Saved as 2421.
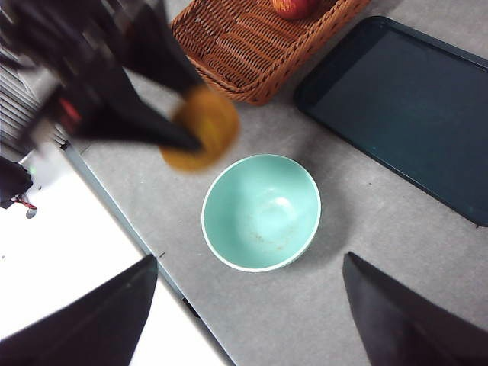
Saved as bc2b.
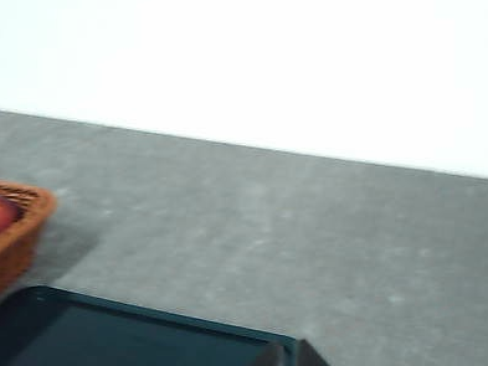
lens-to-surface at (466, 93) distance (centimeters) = 66.6
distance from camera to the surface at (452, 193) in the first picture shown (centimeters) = 33.3
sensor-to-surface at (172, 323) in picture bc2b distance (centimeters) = 46.1
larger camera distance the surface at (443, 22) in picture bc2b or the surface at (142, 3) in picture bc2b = surface at (142, 3) in picture bc2b
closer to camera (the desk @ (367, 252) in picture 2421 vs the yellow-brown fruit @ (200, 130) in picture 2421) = yellow-brown fruit
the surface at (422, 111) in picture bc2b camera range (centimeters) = 69.2
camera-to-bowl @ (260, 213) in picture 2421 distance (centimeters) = 38.5
